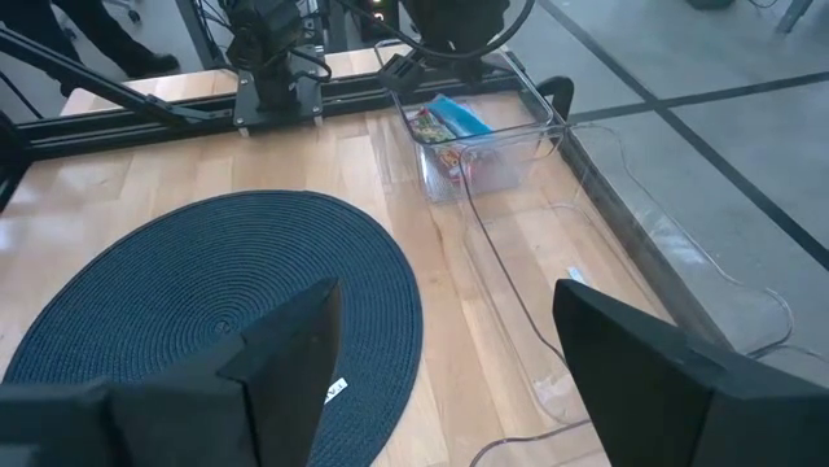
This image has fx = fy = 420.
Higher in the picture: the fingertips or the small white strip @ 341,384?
the fingertips
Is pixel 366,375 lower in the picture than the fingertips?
yes
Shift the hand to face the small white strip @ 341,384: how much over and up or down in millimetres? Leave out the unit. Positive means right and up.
(-74, -198)
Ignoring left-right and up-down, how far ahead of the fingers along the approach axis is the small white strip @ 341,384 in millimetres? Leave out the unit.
201
